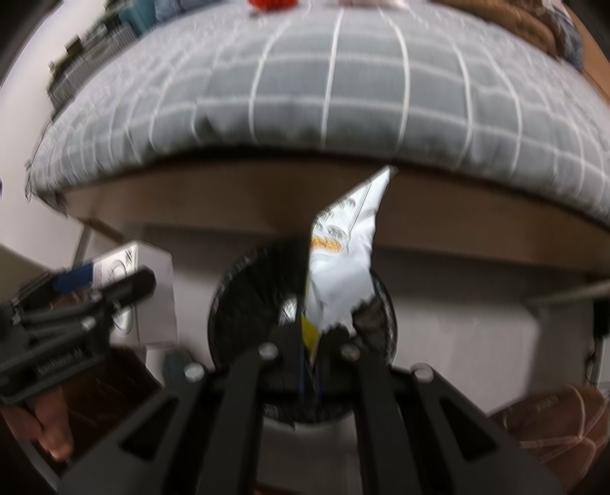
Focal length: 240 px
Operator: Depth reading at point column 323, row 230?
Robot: Approximately 0.093 metres
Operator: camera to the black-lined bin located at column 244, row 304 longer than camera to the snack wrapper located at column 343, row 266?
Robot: Yes
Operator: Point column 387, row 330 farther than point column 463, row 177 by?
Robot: Approximately 0.125 metres
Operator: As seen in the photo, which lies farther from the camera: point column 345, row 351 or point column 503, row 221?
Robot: Point column 503, row 221
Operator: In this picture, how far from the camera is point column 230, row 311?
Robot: Approximately 0.369 metres
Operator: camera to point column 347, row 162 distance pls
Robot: Approximately 0.196 metres
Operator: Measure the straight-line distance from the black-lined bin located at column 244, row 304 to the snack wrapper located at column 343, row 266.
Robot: Approximately 0.367 metres
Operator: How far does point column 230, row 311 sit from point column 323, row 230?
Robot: Approximately 0.330 metres
